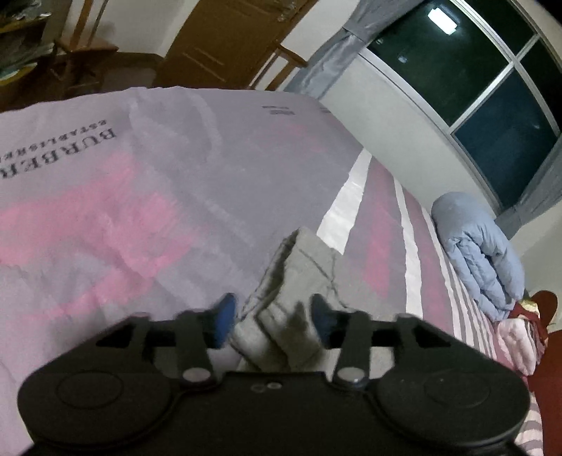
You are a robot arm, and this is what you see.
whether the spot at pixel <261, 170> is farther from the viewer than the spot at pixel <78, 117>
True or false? true
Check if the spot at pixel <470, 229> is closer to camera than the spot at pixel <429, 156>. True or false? true
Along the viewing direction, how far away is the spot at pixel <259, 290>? 0.213 metres
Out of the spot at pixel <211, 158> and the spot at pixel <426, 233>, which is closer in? the spot at pixel <211, 158>
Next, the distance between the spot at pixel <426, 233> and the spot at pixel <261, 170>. 0.734 metres
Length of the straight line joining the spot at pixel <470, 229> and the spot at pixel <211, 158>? 0.934 metres
